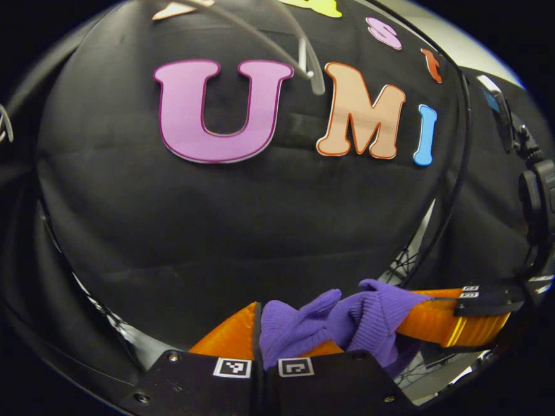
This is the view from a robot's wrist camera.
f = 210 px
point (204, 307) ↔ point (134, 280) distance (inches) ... 10
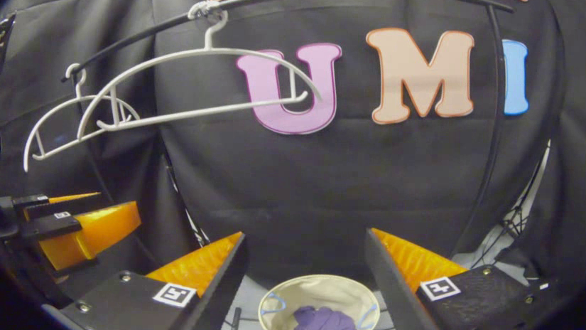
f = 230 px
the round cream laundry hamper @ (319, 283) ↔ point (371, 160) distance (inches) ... 21
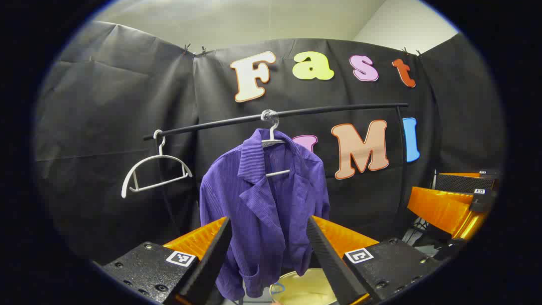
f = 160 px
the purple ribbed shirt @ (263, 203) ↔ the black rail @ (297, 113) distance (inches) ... 10
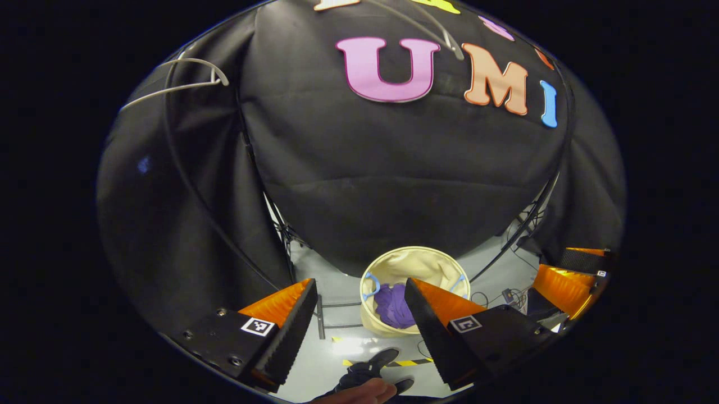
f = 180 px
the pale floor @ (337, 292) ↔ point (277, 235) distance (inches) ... 22
